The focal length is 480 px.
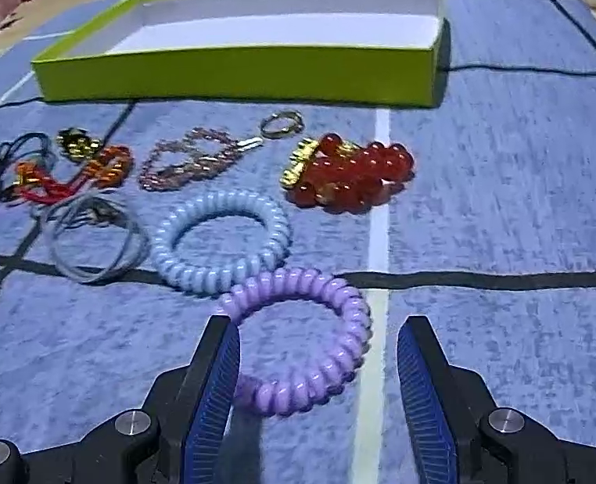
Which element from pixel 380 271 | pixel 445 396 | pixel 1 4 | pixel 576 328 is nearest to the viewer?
pixel 445 396

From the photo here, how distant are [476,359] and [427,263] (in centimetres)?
4.2

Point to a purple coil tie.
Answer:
(350, 327)

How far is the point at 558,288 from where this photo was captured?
14.6 cm

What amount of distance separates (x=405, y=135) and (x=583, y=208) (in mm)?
90

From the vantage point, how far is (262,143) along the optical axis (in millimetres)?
232

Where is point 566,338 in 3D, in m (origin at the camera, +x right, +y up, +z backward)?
(0.084, -0.031, -0.132)

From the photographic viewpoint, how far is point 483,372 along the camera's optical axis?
13.0 cm

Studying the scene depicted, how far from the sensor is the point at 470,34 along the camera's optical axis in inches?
11.82

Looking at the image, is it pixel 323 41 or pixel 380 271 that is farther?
pixel 323 41

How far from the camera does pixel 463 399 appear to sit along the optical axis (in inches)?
3.32

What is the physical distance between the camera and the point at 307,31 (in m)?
0.333

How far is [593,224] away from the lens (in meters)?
0.164

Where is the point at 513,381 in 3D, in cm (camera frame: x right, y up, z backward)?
(6.2, -4.2, -12.6)

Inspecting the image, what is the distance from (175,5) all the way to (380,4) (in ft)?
0.607

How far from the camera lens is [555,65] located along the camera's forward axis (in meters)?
0.258

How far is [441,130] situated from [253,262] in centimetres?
11.8

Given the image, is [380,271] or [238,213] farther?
[238,213]
